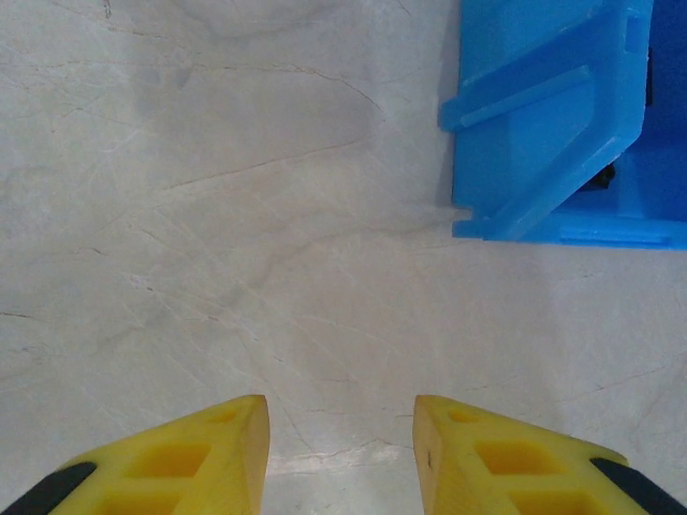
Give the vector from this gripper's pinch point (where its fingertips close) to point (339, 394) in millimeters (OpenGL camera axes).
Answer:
(0, -38, -135)

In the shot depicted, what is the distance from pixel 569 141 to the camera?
148 mm

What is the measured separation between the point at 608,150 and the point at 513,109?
0.169 ft

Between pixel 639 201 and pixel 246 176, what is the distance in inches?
9.72

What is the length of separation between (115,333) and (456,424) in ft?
0.56

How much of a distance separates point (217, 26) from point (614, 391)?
13.16 inches

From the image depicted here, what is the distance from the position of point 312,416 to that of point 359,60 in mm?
189

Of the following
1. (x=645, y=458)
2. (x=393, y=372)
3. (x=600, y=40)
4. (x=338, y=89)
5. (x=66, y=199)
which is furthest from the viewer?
(x=645, y=458)

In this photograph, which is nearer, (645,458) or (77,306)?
(77,306)

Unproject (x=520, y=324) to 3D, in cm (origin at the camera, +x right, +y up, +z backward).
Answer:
(11.4, -4.1, -26.2)

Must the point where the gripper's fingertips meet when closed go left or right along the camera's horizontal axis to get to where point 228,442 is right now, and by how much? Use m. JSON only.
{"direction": "left", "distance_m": 0.019}

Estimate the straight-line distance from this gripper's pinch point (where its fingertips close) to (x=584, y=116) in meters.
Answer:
0.13

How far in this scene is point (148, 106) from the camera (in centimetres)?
19.0

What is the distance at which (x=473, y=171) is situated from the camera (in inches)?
8.41

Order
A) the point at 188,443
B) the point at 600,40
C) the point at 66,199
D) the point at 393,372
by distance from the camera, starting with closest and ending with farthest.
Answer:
the point at 188,443 < the point at 600,40 < the point at 66,199 < the point at 393,372

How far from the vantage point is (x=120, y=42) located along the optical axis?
184 mm

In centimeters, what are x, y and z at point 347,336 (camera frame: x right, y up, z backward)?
(0.5, -4.2, -22.7)

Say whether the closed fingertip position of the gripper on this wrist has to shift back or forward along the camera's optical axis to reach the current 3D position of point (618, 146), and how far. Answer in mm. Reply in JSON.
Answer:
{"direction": "forward", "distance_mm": 42}

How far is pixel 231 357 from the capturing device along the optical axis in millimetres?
209

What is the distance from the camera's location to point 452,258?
0.799 ft

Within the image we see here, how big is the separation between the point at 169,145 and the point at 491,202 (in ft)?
0.50

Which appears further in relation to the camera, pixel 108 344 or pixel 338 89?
pixel 338 89

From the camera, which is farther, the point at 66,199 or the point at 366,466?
the point at 366,466

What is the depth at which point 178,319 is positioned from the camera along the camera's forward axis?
7.87 inches

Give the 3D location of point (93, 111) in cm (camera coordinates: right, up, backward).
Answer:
(-10.7, 6.5, -18.3)

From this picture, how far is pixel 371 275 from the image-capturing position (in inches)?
9.01

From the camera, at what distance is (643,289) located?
0.29 meters
